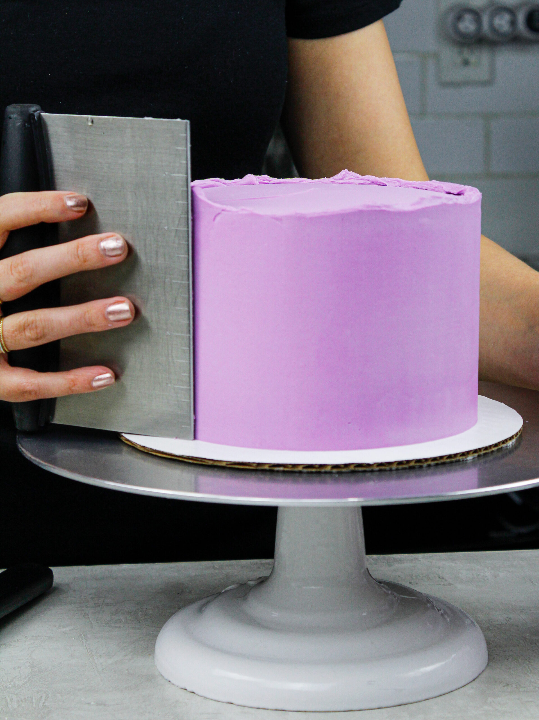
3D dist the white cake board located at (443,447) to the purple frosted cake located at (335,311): 0.112 m
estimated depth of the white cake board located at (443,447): 0.796 m
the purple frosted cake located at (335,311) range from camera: 0.782 m
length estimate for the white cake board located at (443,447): 0.252 m
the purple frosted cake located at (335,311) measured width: 0.180 m
